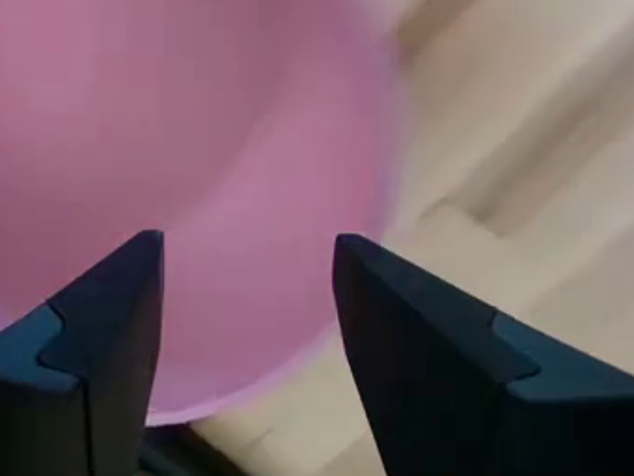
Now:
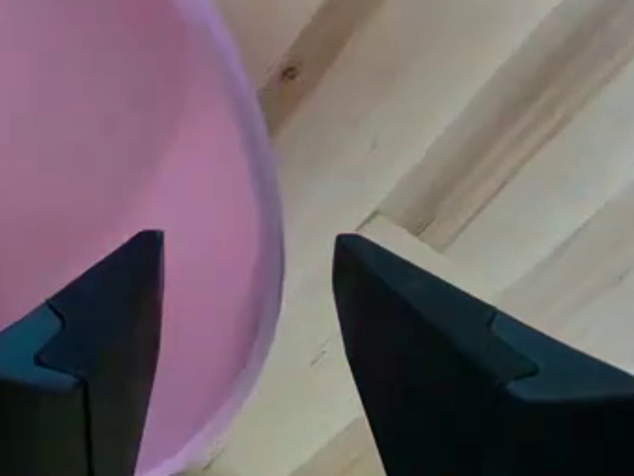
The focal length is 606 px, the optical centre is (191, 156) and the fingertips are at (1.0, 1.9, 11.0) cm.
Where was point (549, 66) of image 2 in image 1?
[596, 92]
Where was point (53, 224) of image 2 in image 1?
[145, 194]
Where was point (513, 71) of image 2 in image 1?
[568, 92]
